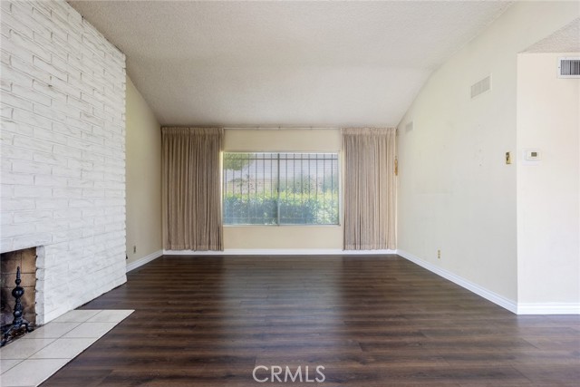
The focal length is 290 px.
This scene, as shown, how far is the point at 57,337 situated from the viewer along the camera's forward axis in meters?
2.23

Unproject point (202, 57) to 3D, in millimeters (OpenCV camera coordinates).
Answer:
(-1164, -1810, 3805)

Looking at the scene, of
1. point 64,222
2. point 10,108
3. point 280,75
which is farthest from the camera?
point 280,75

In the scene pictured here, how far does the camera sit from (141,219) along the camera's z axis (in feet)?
15.4

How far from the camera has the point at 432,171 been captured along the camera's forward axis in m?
4.18

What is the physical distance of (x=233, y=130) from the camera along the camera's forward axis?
568 cm

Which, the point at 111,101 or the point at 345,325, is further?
the point at 111,101

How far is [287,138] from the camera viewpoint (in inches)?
224

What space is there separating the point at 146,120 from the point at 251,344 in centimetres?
423

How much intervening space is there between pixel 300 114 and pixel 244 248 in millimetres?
2783

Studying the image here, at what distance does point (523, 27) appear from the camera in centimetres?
262

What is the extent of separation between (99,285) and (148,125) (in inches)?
112

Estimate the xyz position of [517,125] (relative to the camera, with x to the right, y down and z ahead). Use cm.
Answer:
(214, -64, 270)

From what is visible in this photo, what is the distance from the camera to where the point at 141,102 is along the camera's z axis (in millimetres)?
4699

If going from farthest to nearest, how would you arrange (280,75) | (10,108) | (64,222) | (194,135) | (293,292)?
1. (194,135)
2. (280,75)
3. (293,292)
4. (64,222)
5. (10,108)

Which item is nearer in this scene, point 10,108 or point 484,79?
point 10,108

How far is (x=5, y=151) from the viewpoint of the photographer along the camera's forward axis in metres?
2.13

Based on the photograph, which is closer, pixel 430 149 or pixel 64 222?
pixel 64 222

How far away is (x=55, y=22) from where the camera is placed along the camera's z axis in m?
2.62

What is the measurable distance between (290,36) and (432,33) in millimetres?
1647

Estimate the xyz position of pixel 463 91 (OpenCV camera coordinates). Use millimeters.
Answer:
(2109, -1244, 3473)

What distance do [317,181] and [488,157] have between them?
10.3 ft

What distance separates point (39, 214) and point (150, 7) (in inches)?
89.8
